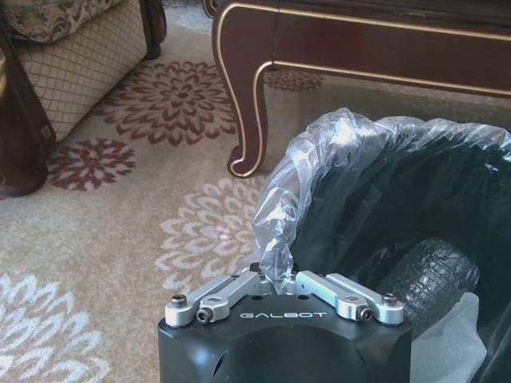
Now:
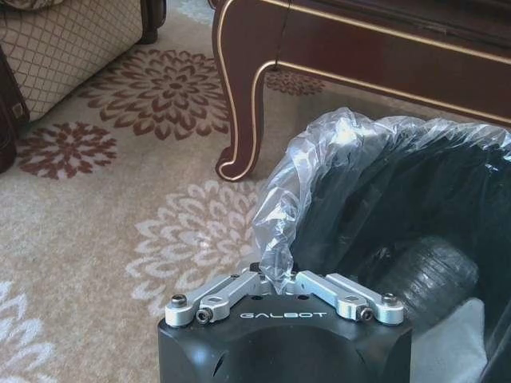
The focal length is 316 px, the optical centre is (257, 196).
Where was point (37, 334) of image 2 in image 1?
[86, 325]
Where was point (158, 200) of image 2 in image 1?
[178, 201]
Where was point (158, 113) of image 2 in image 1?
[169, 122]
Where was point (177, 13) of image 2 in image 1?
[177, 27]
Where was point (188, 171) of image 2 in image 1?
[202, 172]
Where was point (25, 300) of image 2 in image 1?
[71, 297]
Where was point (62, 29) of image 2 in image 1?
[77, 56]
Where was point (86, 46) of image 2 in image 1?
[98, 68]
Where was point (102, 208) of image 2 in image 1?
[128, 212]
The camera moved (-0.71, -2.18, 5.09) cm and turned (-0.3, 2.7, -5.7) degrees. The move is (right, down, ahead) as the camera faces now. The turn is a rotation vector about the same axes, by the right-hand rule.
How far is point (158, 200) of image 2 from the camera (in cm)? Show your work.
Match in image 1: (178, 201)
Lens distortion: small
With the camera's turn undone = (178, 201) rotated by (0.3, -2.7, 5.7) degrees = (162, 191)
Parallax in y = 191 - 200 = -9 px, too small to triangulate
Depth by eye ≈ 69.5 cm
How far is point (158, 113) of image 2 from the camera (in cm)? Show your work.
Match in image 1: (169, 122)
Lens distortion: small
With the camera's turn undone = (169, 122) rotated by (0.3, -2.7, 5.7) degrees = (161, 110)
Parallax in x = 161 - 158 = 3 px, too small to triangulate
Depth by eye ≈ 92.3 cm
